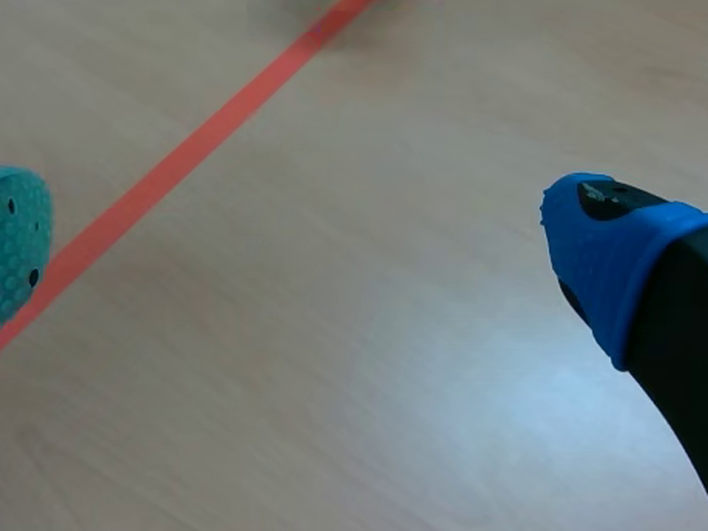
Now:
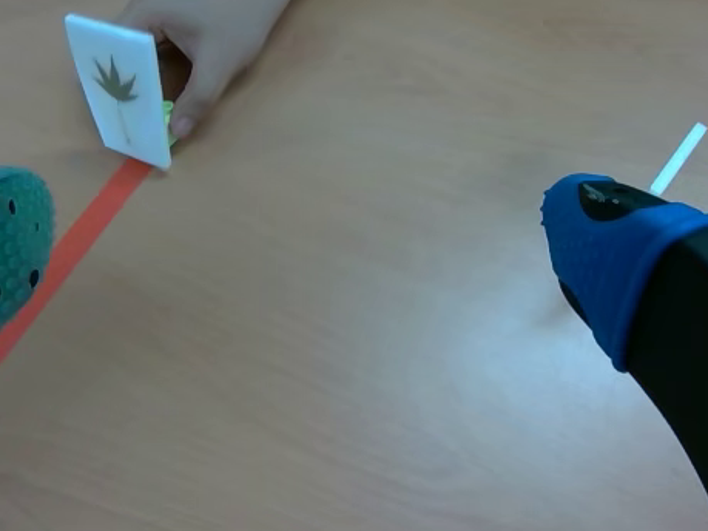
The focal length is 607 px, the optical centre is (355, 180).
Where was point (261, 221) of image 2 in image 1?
[322, 219]
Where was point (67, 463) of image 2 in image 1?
[87, 428]
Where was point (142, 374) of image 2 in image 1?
[177, 352]
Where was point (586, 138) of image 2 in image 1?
[670, 197]
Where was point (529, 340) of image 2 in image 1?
[581, 398]
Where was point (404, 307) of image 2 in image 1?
[455, 337]
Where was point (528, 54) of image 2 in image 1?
[620, 99]
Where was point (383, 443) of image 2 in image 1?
[412, 476]
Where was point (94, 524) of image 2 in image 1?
[105, 497]
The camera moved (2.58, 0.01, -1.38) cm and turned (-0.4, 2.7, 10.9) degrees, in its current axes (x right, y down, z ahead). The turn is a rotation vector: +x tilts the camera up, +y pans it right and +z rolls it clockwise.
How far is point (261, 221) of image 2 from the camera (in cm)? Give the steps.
Same point in image 1: (322, 219)
Lens distortion: small
With the camera's turn undone = (322, 219) rotated by (0.4, -2.7, -10.9) degrees = (301, 223)
Shift in x = 301 - 261 = 40 px
Pixels from centre = 301 - 355 = -54 px
Depth = (focal length * move right - pixels from centre * move ahead) / shift = (607 * 2.58 - (-54) * (-1.38)) / 40 = (1566.06 - 74.52) / 40 = 1491.54 / 40 = 37.3 cm
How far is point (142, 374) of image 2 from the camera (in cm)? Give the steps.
Same point in image 1: (177, 352)
Lens distortion: small
With the camera's turn undone = (177, 352) rotated by (0.4, -2.7, -10.9) degrees = (182, 383)
Shift in x = 182 - 142 = 40 px
Pixels from centre = 182 - 355 = -173 px
Depth = (focal length * move right - pixels from centre * move ahead) / shift = (607 * 2.58 - (-173) * (-1.38)) / 40 = (1566.06 - 238.74) / 40 = 1327.32 / 40 = 33.2 cm
